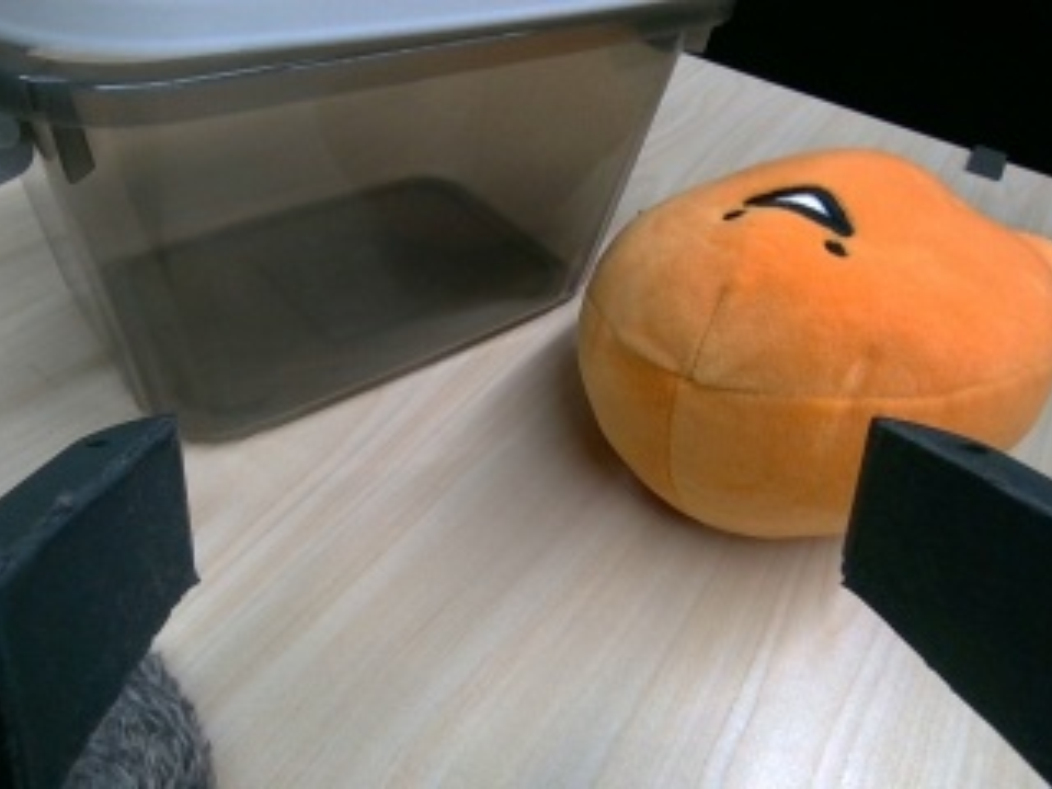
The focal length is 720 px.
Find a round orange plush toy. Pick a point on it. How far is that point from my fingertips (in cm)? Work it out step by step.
Where the fingertips would meet: at (514, 442), depth ≈ 11.4 cm
Round orange plush toy: at (813, 300), depth ≈ 16.5 cm
Ahead = object depth - fingertip depth = 16.5 - 11.4 = 5.1 cm
Right of the fingertips ≈ 7.4 cm
Down from the fingertips ≈ -2.9 cm
Total distance = sqrt(ahead^2 + right^2 + down^2) = sqrt(5.1^2 + 7.4^2 + (-2.9)^2) = 9.4 cm
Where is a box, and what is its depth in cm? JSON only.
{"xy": [330, 172], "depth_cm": 18.9}
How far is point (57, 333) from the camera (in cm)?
27.0
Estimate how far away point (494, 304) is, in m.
0.276
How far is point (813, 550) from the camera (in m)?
0.233
